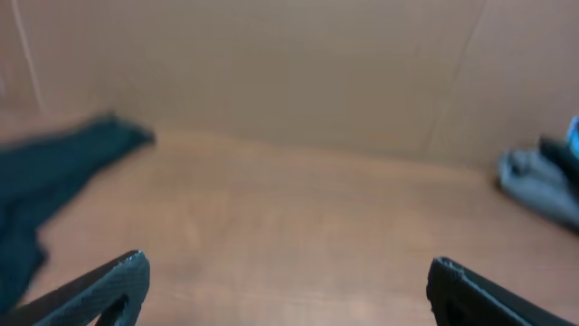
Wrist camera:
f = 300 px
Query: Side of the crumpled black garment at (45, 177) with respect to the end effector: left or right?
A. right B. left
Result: B
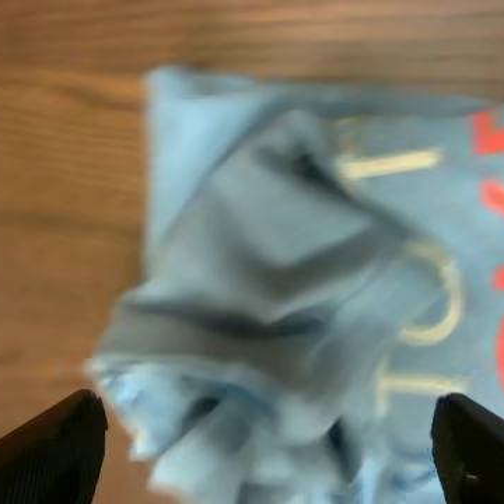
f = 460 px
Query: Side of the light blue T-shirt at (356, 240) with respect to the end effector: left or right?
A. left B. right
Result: B
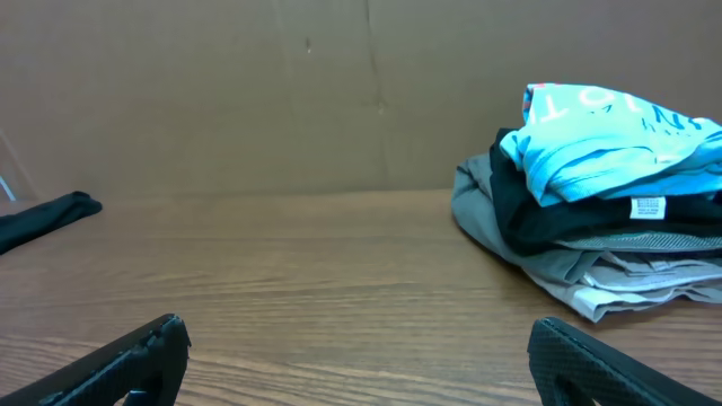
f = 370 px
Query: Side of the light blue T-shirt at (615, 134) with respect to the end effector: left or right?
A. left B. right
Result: B
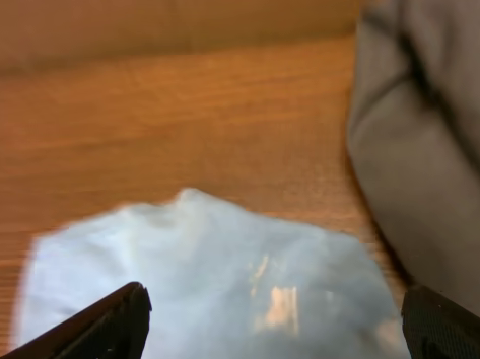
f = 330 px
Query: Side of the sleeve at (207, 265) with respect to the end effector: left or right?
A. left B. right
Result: A
